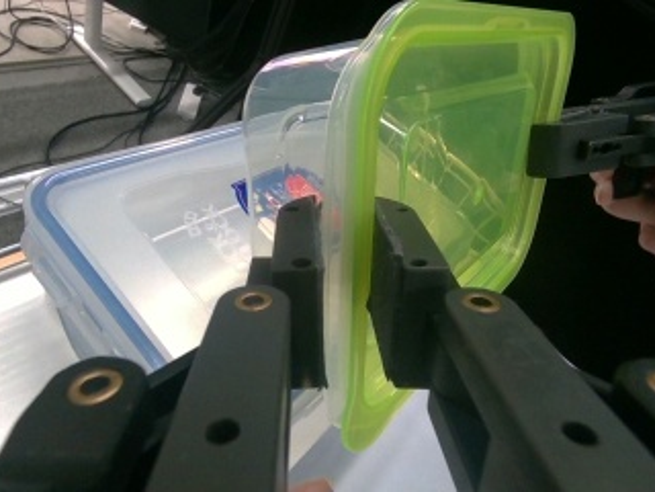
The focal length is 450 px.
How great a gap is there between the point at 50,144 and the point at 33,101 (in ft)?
0.742

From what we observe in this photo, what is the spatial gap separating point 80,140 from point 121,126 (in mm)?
172

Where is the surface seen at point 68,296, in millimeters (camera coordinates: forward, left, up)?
(140, 84, -16)

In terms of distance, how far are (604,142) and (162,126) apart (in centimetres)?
169.4

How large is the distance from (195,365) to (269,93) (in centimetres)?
12.5

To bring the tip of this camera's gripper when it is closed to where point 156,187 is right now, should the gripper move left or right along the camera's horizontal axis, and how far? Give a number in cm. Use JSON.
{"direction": "left", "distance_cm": 6.9}

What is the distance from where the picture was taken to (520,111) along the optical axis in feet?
0.626

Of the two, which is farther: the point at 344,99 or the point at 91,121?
the point at 91,121

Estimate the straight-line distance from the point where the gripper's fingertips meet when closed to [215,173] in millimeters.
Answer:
101

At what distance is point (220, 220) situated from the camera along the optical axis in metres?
0.177

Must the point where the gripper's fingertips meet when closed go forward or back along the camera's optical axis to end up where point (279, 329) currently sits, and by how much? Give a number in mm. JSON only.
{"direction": "back", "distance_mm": 39}

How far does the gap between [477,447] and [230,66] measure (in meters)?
1.844

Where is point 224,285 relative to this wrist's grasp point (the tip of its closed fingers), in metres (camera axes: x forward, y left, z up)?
(0.050, 0.038, -0.019)

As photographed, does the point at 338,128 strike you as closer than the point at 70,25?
Yes

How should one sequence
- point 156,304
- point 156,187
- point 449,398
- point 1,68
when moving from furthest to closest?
point 1,68 > point 156,187 > point 156,304 > point 449,398

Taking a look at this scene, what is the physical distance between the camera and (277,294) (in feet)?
0.251

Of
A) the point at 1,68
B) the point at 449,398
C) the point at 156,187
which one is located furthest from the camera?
the point at 1,68

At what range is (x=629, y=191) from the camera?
227 mm

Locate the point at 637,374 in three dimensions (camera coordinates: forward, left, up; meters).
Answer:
(0.063, -0.043, -0.018)

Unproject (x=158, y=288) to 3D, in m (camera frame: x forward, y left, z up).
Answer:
(0.147, 0.057, -0.014)

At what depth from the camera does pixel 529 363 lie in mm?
62

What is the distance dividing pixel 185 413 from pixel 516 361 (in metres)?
0.045

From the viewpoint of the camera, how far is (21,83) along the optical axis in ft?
4.902

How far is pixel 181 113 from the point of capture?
5.730ft

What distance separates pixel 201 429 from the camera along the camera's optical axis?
5.1cm

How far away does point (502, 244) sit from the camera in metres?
0.209

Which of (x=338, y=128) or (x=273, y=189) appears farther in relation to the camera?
(x=273, y=189)
